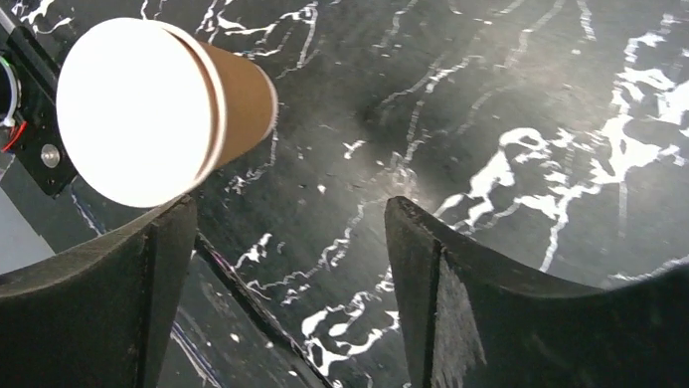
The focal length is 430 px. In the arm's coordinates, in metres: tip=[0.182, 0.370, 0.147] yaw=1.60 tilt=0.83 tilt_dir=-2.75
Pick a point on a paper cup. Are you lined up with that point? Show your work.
Paper cup: pixel (167, 101)
Going straight down, the gripper lands at: (370, 158)
Gap right in the image ≈ -0.069 m
Gap up in the image ≈ 0.036 m
Image right, in the arm's axes = (cos(yaw), sin(yaw)) = (cos(1.60), sin(1.60)) = (-0.029, 1.000)
Image up, in the arm's axes = (-sin(yaw), cos(yaw)) = (-1.000, -0.029)
Move = gap right × image right + gap up × image up = -0.069 × (-0.029, 1.000) + 0.036 × (-1.000, -0.029) = (-0.034, -0.070) m
Target = tip + move = (0.182, 0.370) + (-0.034, -0.070) = (0.148, 0.300) m
Length of the move = √((-0.034)² + (-0.070)²) = 0.078 m
Lined up (within 0.02 m)? 0.078 ≥ 0.02, so no
